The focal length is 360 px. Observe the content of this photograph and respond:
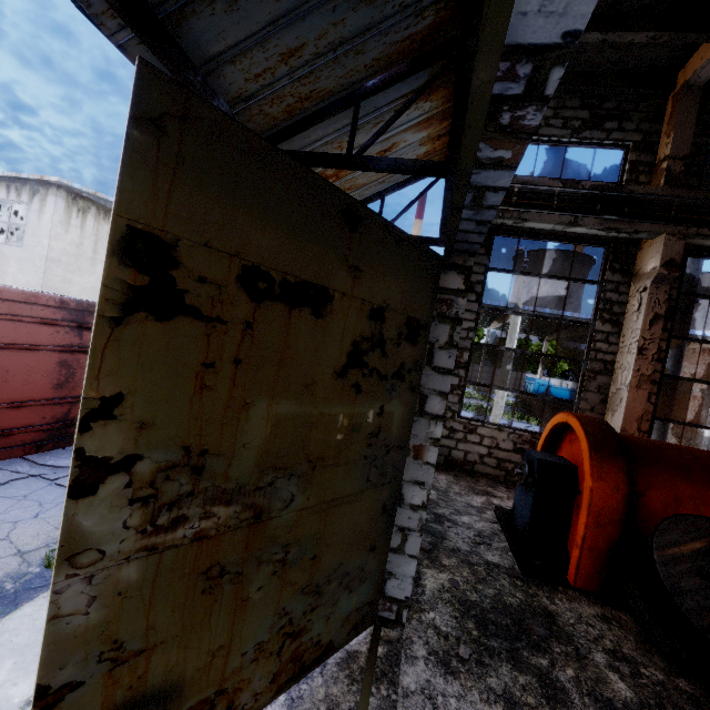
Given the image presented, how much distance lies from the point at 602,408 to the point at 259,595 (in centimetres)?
947

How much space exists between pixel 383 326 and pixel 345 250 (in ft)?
2.50

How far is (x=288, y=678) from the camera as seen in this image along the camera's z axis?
111 inches

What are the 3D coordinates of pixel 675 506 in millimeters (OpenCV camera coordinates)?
(4356, 2061, 4832)

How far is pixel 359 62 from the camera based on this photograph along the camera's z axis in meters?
2.22

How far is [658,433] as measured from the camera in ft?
31.3

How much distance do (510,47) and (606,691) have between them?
17.1ft

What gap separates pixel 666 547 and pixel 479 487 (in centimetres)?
457

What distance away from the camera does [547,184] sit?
8336mm

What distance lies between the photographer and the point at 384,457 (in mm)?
3355

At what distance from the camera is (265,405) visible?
226 centimetres

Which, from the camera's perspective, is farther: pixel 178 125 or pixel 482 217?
pixel 482 217

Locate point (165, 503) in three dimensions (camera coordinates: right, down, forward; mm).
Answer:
(-1004, 786, 1884)

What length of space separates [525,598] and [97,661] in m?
4.79

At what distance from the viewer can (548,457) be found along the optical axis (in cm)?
596

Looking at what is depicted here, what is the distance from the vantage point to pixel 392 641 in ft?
11.6

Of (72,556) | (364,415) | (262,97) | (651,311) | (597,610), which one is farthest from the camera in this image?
(651,311)

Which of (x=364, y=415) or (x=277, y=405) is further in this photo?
(x=364, y=415)

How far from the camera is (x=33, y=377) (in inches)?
260

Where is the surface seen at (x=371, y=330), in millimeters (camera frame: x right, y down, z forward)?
(132, -206, 2924)

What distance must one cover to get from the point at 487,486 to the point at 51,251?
66.4 ft

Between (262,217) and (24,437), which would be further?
(24,437)

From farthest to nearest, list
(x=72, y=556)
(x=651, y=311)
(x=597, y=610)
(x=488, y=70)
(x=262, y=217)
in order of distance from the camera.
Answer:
(x=651, y=311) → (x=597, y=610) → (x=262, y=217) → (x=72, y=556) → (x=488, y=70)
